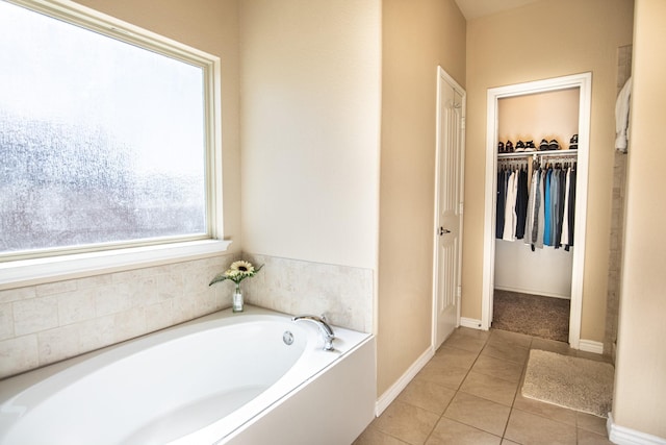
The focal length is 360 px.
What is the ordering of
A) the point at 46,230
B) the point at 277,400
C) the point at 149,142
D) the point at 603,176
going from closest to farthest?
the point at 277,400 → the point at 46,230 → the point at 149,142 → the point at 603,176

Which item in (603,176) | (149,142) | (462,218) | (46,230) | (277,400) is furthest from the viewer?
(462,218)

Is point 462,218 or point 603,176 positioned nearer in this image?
point 603,176

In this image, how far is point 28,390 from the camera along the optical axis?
54.5 inches

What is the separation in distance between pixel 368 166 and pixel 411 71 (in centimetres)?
78

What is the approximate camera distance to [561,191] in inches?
141

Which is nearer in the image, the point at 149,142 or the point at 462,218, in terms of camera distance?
the point at 149,142

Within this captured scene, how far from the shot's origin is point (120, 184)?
6.15 feet

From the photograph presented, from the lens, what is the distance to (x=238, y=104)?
2.43m

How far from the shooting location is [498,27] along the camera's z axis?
3064mm

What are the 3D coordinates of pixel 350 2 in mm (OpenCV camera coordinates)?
(93, -1192, 1930)

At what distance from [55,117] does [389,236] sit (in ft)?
5.73

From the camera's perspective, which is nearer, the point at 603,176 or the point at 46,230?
the point at 46,230

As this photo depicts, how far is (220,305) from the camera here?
237 cm

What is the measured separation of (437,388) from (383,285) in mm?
851

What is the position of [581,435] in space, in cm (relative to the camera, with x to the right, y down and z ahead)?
(128, 110, 183)

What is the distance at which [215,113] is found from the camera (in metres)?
2.34

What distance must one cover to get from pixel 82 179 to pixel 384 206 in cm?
153

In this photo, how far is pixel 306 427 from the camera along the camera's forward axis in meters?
1.48

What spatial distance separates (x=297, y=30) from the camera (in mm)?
2145

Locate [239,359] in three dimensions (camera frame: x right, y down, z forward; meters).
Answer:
(-0.54, 0.79, 2.06)

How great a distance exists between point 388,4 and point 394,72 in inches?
13.5

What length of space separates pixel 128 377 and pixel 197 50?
184 centimetres
